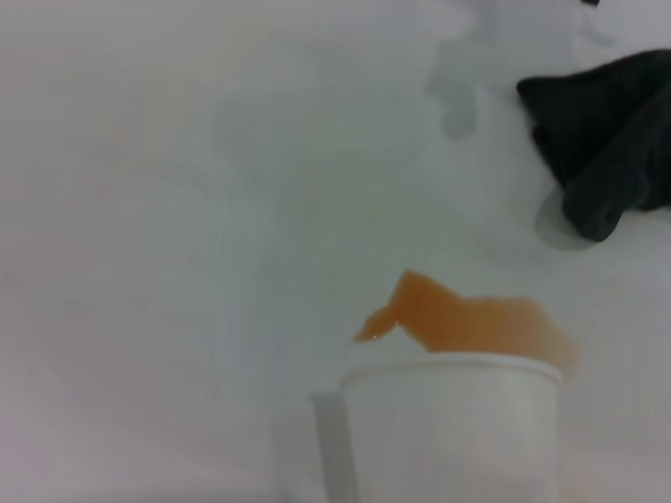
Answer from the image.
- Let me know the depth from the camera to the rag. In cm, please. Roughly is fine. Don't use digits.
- Twenty-nine centimetres
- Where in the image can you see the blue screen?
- Blue screen not visible
